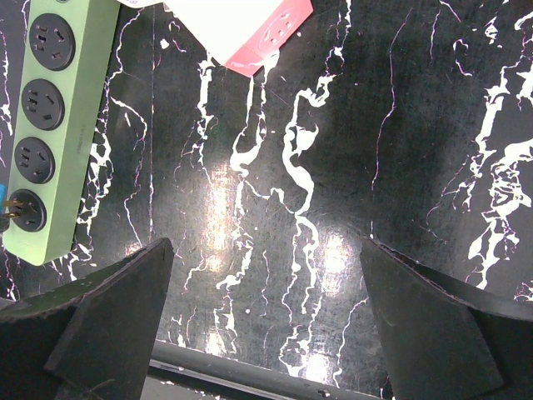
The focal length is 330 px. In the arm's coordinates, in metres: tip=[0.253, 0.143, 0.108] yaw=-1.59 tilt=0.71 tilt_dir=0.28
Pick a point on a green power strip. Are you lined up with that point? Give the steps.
Green power strip: at (92, 18)
Spot straight below the gripper: (300, 204)
Offset right in the image: about -0.139 m
Offset up in the image: about 0.130 m
Image right, in the arm's axes = (cos(yaw), sin(yaw)) = (cos(-1.59), sin(-1.59)) = (-0.019, -1.000)
Image up, in the arm's axes = (-sin(yaw), cos(yaw)) = (1.000, -0.019)
Move = offset right * image right + offset up * image up = -0.139 * (-0.019, -1.000) + 0.130 * (1.000, -0.019) = (0.133, 0.137) m
Goal = tip + move = (0.253, 0.143) + (0.133, 0.137) = (0.386, 0.280) m
Length of the move = sqrt(0.133^2 + 0.137^2) = 0.191 m
Lined up (within 0.02 m)? 0.191 >= 0.02, so no
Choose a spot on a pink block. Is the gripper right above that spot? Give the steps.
Pink block: at (291, 14)
Spot straight below the gripper: (300, 204)
Offset right in the image: about 0.001 m
Offset up in the image: about 0.118 m
Image right, in the arm's axes = (cos(yaw), sin(yaw)) = (cos(-1.59), sin(-1.59)) = (-0.019, -1.000)
Image up, in the arm's axes = (-sin(yaw), cos(yaw)) = (1.000, -0.019)
Move = offset right * image right + offset up * image up = 0.001 * (-0.019, -1.000) + 0.118 * (1.000, -0.019) = (0.118, -0.003) m
Goal = tip + move = (0.253, 0.143) + (0.118, -0.003) = (0.371, 0.140) m
Length of the move = sqrt(0.118^2 + (-0.003)^2) = 0.118 m
Lined up (within 0.02 m)? 0.118 >= 0.02, so no
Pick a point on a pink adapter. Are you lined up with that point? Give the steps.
Pink adapter: at (241, 32)
Spot straight below the gripper: (300, 204)
Offset right in the image: about -0.021 m
Offset up in the image: about 0.103 m
Image right, in the arm's axes = (cos(yaw), sin(yaw)) = (cos(-1.59), sin(-1.59)) = (-0.019, -1.000)
Image up, in the arm's axes = (-sin(yaw), cos(yaw)) = (1.000, -0.019)
Move = offset right * image right + offset up * image up = -0.021 * (-0.019, -1.000) + 0.103 * (1.000, -0.019) = (0.103, 0.019) m
Goal = tip + move = (0.253, 0.143) + (0.103, 0.019) = (0.356, 0.162) m
Length of the move = sqrt(0.103^2 + 0.019^2) = 0.105 m
Lined up (within 0.02 m)? 0.105 >= 0.02, so no
